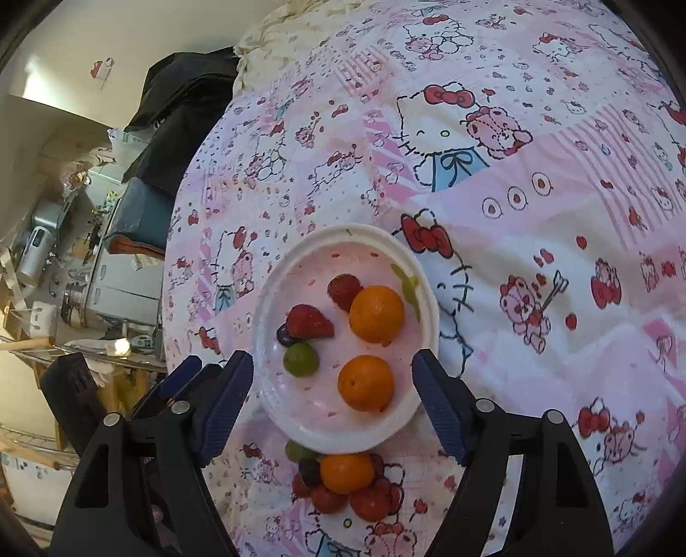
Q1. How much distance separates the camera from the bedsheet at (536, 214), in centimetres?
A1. 13.2 centimetres.

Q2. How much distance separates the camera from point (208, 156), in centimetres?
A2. 48.2 centimetres.

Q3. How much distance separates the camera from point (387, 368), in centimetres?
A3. 18.2 centimetres.

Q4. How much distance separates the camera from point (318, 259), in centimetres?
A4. 26.0 centimetres.

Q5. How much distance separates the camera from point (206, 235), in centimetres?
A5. 41.5 centimetres.

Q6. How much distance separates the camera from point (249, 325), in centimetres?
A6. 29.9 centimetres.

